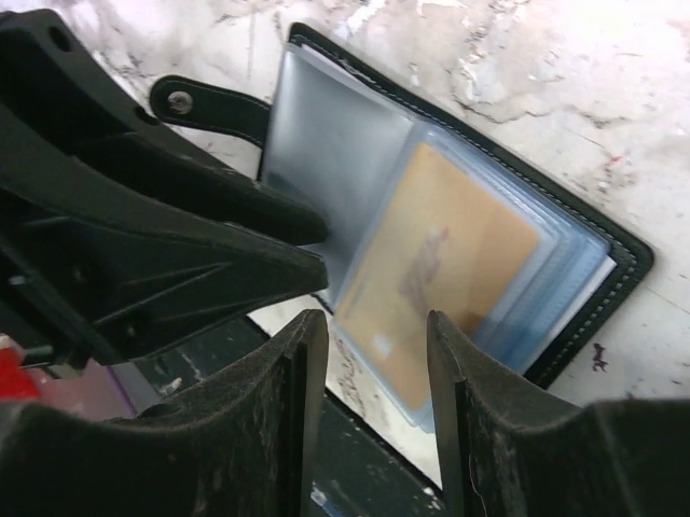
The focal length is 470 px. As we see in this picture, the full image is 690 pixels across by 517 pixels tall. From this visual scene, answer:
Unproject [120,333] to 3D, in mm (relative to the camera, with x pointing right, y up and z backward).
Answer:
(-78, -26, -170)

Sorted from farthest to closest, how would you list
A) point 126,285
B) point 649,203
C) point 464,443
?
1. point 126,285
2. point 649,203
3. point 464,443

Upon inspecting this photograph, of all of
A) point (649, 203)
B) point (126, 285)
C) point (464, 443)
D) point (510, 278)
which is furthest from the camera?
point (126, 285)

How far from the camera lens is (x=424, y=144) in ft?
0.511

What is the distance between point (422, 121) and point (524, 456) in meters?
0.131

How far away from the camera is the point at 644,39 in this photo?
11.3 centimetres

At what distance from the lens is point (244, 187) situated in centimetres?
18.9

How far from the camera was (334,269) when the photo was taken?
0.200 meters

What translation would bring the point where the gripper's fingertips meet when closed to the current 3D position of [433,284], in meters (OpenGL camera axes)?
(0.021, 0.010, -0.012)

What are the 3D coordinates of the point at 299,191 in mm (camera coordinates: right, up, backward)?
(-20, 30, -209)

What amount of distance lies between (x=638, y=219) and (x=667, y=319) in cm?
2.9

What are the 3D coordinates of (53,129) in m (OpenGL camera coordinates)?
(-0.098, 0.044, -0.168)

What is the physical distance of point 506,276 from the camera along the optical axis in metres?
0.141

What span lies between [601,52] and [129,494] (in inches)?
5.57

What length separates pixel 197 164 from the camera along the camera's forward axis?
0.182m

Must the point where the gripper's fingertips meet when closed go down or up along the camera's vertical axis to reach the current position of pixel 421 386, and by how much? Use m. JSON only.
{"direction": "down", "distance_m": 0.028}

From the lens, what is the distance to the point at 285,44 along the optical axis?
0.202 metres

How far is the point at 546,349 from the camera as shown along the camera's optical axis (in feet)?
0.459

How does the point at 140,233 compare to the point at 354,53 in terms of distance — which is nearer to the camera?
the point at 140,233

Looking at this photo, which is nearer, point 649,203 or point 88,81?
point 649,203

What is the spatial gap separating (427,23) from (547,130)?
57 millimetres

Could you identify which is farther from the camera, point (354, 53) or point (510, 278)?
point (354, 53)

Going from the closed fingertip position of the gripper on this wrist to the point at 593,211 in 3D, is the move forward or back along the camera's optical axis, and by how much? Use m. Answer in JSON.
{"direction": "back", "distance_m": 0.020}

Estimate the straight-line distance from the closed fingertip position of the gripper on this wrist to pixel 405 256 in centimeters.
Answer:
3.0

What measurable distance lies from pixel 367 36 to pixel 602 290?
123 mm

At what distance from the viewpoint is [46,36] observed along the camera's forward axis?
0.507ft
